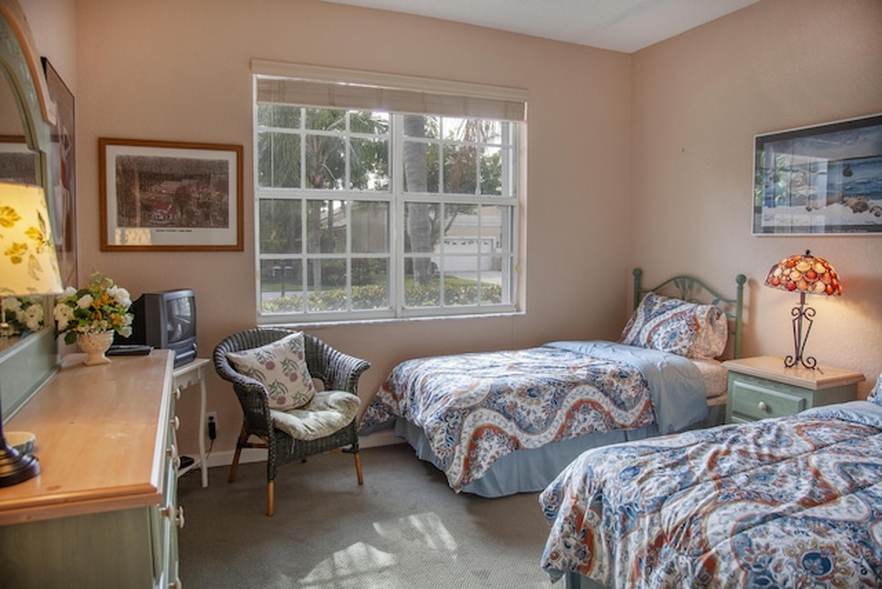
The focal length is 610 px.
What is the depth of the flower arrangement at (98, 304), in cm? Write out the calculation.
Edge pixels: (54, 315), (133, 315)
Physical span: about 31.0 cm
Span in the image = 133 - 54 = 79 px
Distance from the camera = focal length * physical span / span in the image = 610 * 31.0 / 79 = 239.4 cm
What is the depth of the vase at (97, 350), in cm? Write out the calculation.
Edge pixels: (77, 342), (112, 342)
Physical span: about 13.9 cm
Span in the image = 112 - 77 = 35 px
Distance from the camera = focal length * physical span / span in the image = 610 * 13.9 / 35 = 242.3 cm
